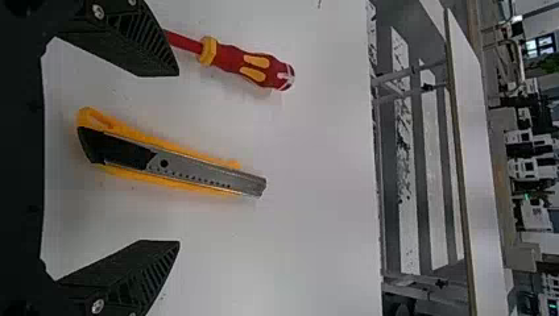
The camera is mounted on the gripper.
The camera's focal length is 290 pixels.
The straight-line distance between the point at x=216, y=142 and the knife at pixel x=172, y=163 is 5.8 cm.
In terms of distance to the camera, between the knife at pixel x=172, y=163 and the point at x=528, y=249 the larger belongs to the point at x=528, y=249.
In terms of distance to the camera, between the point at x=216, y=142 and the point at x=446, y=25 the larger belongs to the point at x=446, y=25.
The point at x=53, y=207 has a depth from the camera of 16.6 cm.
